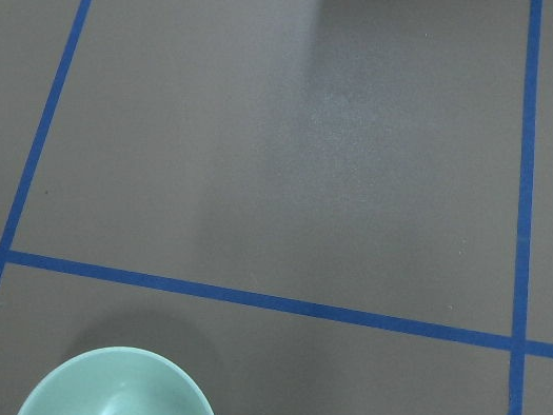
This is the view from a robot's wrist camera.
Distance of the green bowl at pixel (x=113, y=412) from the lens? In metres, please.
Approximately 0.346 metres
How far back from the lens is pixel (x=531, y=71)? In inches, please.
Approximately 16.1 inches
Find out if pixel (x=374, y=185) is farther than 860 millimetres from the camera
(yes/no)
No
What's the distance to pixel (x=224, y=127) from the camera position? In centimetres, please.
Approximately 40.6 centimetres
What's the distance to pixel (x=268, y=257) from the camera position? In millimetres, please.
Approximately 378 millimetres
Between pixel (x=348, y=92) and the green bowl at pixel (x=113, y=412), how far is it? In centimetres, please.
Approximately 30.9 centimetres
